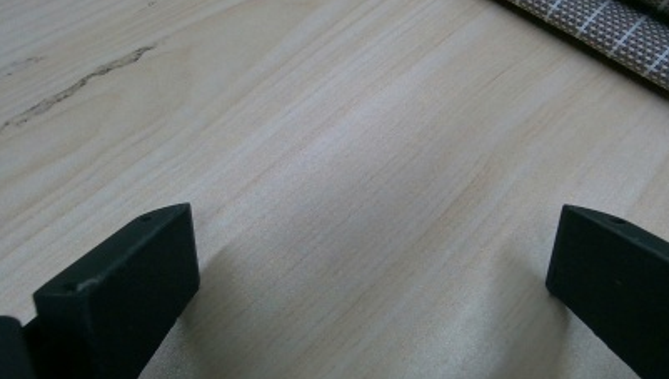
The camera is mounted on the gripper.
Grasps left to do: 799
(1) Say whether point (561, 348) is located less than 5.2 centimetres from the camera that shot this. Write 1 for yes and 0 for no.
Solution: 0
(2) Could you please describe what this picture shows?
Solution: The picture shows a pale wood-grain surface seen between two dark gripper fingers, with part of a brown and white woven item at the top right corner.
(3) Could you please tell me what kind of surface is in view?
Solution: A light wood-grain surface.
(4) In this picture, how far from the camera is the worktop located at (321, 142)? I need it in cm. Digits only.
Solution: 11.9
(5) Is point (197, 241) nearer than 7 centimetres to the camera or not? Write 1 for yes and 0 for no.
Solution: 0
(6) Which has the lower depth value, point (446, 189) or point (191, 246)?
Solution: point (191, 246)
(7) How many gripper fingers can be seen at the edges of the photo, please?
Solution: There are two gripper fingers in view.
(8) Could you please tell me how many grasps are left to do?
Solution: 799 grasps.
